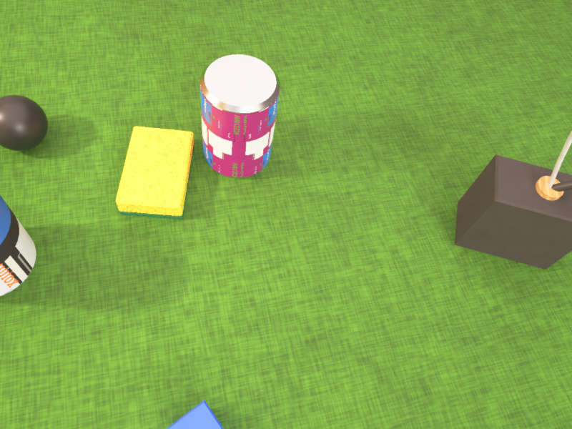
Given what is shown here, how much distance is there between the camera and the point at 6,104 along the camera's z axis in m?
0.469

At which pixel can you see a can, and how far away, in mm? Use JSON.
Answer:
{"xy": [238, 114], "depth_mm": 435}

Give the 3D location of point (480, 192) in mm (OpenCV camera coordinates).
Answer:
(191, -21, 480)

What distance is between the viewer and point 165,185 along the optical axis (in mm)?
481

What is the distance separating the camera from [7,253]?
15.65 inches

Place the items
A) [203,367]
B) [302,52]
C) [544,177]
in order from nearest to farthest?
[203,367] < [544,177] < [302,52]

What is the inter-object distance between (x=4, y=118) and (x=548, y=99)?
2.123 ft

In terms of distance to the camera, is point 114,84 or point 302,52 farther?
point 302,52

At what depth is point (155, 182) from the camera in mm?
481

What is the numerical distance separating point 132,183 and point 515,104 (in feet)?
1.607

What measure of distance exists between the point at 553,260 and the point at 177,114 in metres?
0.433

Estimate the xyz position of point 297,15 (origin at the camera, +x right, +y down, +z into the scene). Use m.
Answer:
(0.016, -0.276, 0.675)

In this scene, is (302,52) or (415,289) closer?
(415,289)

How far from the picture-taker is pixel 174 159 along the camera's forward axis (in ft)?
1.634

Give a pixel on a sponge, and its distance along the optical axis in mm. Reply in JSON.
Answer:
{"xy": [156, 173], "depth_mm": 487}

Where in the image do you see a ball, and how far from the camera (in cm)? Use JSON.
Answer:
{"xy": [21, 123], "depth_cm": 47.2}

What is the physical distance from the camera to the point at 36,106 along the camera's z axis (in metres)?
0.489

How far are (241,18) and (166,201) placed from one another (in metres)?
0.319

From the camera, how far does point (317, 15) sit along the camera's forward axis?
0.680 m

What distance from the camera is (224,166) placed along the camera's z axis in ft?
1.658
